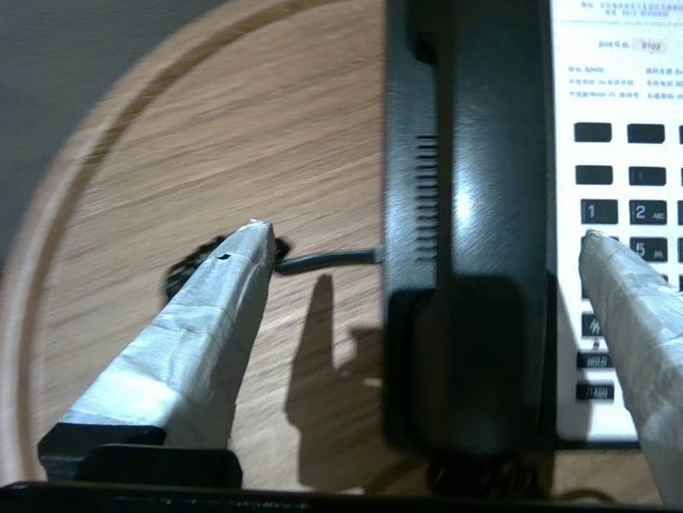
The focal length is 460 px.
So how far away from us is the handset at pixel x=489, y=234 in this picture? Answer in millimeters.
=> Roughly 159 mm from the viewpoint.
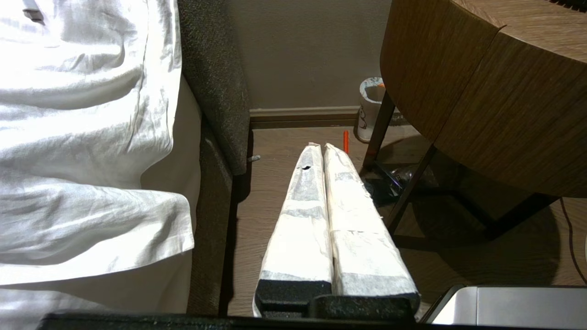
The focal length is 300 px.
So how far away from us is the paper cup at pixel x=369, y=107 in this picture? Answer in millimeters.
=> Roughly 821 mm from the viewpoint.
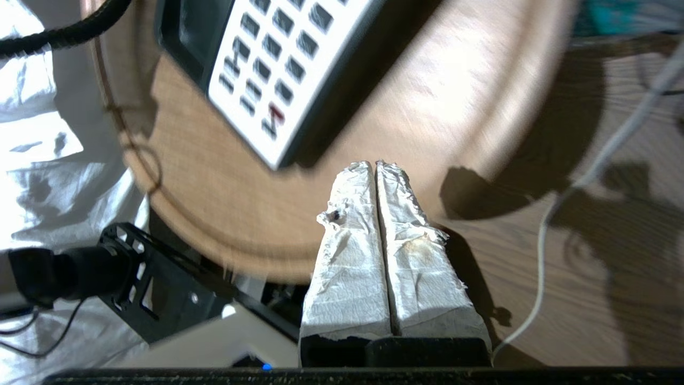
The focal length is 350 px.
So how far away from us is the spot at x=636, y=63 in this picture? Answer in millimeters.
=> Roughly 600 mm from the viewpoint.
